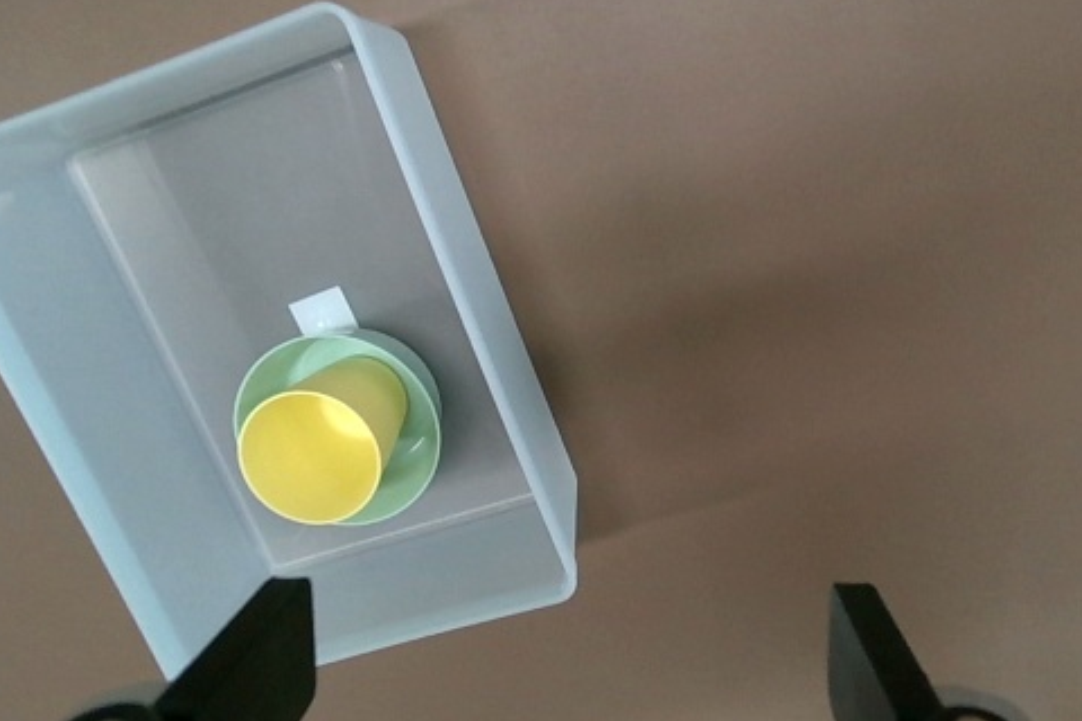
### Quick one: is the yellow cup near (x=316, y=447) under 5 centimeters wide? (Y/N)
N

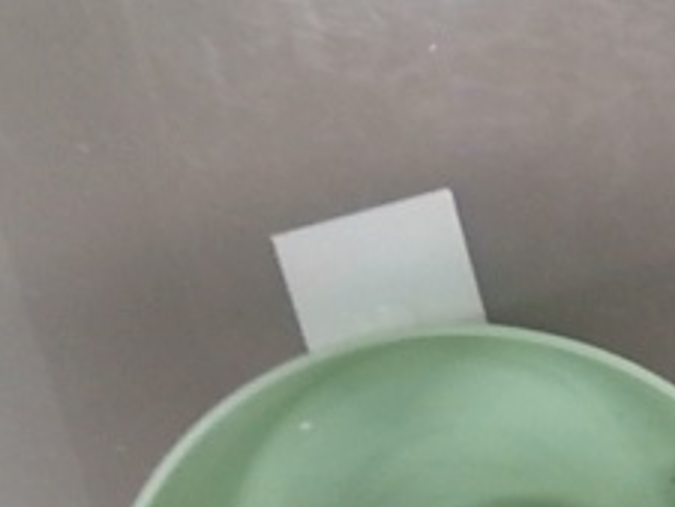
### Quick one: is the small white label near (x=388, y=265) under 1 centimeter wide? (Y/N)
N

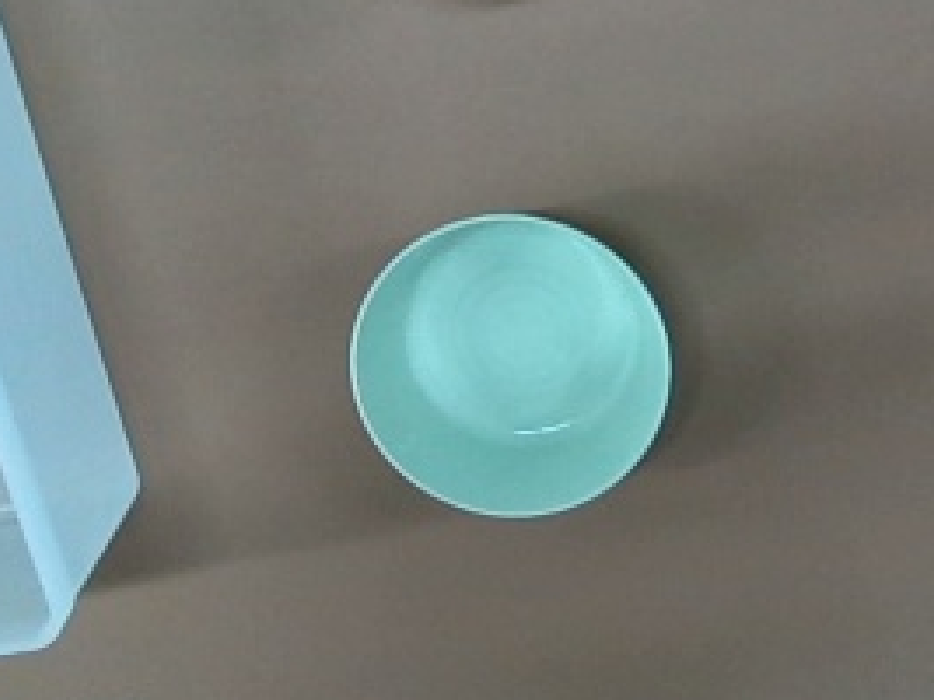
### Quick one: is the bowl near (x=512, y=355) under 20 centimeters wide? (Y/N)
Y

